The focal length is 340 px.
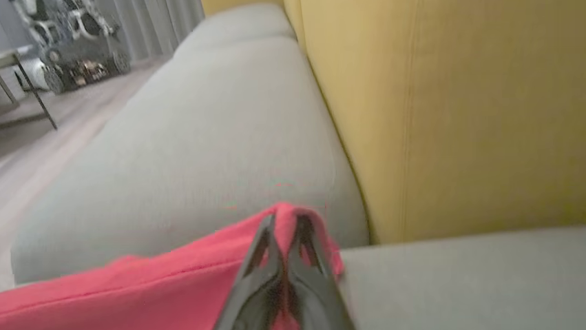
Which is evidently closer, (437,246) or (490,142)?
(437,246)

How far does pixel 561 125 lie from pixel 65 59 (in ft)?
11.002

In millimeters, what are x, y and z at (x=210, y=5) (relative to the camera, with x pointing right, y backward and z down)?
(-601, -2547, -1153)

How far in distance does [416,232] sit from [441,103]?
0.579ft

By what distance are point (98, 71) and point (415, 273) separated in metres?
3.246

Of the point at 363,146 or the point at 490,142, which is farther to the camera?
the point at 363,146

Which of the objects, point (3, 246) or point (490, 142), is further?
point (3, 246)

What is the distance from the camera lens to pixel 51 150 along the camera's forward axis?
1.706 m

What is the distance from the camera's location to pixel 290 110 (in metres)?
0.688

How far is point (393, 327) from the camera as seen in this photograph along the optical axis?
0.237 metres

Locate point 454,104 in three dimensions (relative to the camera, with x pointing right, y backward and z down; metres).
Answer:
(0.160, -0.348, -0.059)

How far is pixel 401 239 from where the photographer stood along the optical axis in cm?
45.9

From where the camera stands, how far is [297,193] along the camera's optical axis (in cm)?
47.3

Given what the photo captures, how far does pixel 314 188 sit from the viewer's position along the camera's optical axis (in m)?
0.482

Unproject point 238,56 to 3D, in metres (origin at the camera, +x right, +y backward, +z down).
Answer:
(-0.173, -1.102, -0.339)

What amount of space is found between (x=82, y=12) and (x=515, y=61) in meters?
3.356

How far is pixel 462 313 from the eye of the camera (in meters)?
0.241

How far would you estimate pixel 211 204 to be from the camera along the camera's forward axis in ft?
1.544

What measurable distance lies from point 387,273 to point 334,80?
1.583 feet

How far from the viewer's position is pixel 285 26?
1624mm

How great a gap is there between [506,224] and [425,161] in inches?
5.74

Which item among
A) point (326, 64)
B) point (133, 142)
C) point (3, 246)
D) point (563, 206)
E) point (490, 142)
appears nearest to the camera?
point (490, 142)

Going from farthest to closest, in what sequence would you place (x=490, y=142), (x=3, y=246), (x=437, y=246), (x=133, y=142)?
(x=3, y=246) → (x=133, y=142) → (x=490, y=142) → (x=437, y=246)
